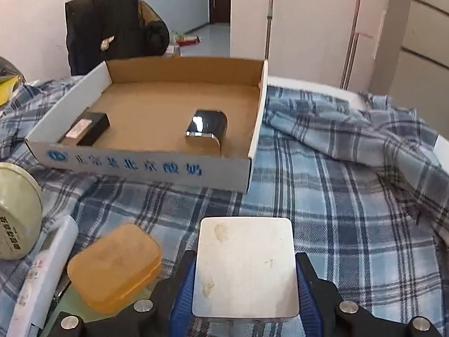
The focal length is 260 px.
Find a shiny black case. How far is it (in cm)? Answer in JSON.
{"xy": [207, 128], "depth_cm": 21.3}
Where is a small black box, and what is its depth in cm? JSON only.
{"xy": [86, 128], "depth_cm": 23.2}
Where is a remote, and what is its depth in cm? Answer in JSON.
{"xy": [36, 289], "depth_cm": 11.0}
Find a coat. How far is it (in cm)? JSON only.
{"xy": [111, 23], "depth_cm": 104.2}
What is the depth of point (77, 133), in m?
0.226
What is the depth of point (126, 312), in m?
0.071
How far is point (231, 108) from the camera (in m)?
0.283
